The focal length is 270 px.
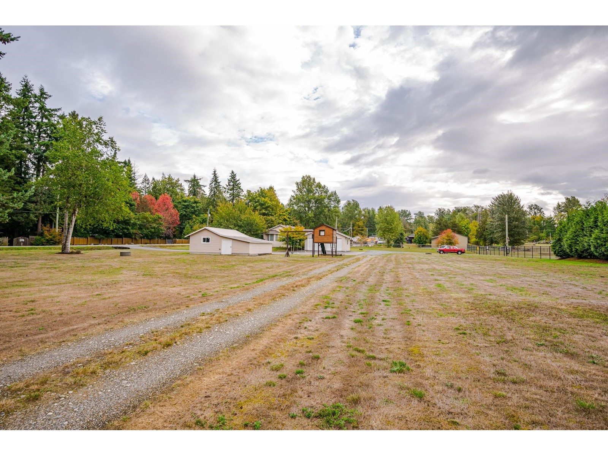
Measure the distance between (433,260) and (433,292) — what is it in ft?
54.7

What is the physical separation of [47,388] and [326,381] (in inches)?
150

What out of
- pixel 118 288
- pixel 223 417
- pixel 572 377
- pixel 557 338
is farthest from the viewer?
pixel 118 288

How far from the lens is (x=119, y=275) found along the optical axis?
13.4 metres

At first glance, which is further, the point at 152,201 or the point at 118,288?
the point at 152,201

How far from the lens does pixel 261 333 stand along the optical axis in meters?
5.76

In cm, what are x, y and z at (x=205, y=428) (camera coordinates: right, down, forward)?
(-106, 215, 285)

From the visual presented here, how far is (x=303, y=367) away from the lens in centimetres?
423

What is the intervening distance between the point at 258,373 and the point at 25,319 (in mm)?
6496

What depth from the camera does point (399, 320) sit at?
6.66 m

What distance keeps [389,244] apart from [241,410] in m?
63.1

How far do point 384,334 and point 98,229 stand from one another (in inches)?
1964

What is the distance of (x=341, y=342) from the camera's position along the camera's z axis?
17.3 feet

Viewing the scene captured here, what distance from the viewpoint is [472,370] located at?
4102 mm

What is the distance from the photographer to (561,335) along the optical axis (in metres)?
5.41

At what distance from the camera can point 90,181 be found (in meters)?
25.8

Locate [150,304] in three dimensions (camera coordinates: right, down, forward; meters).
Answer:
(-4.60, 2.29, 7.95)

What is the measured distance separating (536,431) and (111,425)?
4557mm

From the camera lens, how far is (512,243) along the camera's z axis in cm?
4472

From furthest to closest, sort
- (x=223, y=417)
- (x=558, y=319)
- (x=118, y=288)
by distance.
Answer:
(x=118, y=288)
(x=558, y=319)
(x=223, y=417)

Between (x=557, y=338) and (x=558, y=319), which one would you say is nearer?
(x=557, y=338)

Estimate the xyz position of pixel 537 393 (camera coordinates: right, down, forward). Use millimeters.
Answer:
(3010, 2138, 3422)

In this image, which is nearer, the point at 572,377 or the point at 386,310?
the point at 572,377
